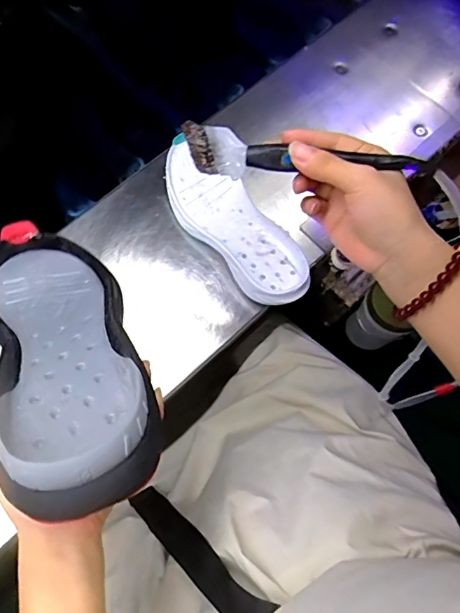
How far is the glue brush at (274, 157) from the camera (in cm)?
34.1
